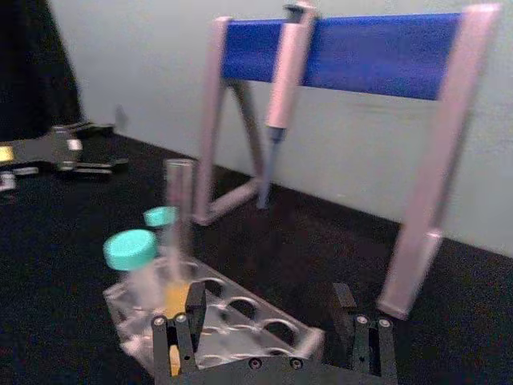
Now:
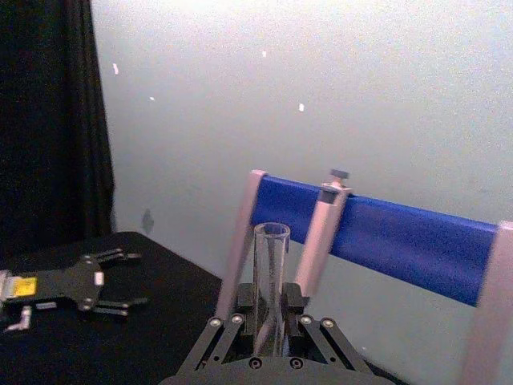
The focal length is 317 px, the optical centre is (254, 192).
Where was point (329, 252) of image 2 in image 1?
[300, 83]
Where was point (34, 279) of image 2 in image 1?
[8, 148]
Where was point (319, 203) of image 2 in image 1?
[286, 26]
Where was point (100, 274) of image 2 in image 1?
[76, 141]
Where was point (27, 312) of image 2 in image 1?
[8, 176]
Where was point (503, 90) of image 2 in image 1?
out of view
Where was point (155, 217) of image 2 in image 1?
[127, 112]
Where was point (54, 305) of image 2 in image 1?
[34, 170]
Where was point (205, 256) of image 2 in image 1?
[184, 141]
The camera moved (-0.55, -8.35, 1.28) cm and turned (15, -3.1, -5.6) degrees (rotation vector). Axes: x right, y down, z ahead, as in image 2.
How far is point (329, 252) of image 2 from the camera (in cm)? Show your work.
In image 1: (300, 83)
Lens distortion: small
Without the rotation = (300, 83) rotated by (-15, 3.1, 5.6) degrees = (321, 175)
Shift in y = 175 - 252 = -77 px
Pixels from centre = 175 - 192 = -17 px
Depth = (focal length × move down - pixels from centre × move ahead) / shift = (317 × (-8.35) - (-17) × 1.28) / (-77) = (-2646.95 - (-21.76)) / (-77) = -2625.19 / (-77) = 34.1 cm
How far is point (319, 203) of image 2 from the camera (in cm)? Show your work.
In image 1: (286, 26)
Lens distortion: small
Without the rotation = (286, 26) rotated by (-15, 3.1, 5.6) degrees = (311, 124)
Shift in y = 124 - 203 = -79 px
Pixels from centre = 124 - 192 = -68 px
Depth = (focal length × move down - pixels from centre × move ahead) / shift = (317 × (-8.35) - (-68) × 1.28) / (-79) = (-2646.95 - (-87.04)) / (-79) = -2559.91 / (-79) = 32.4 cm
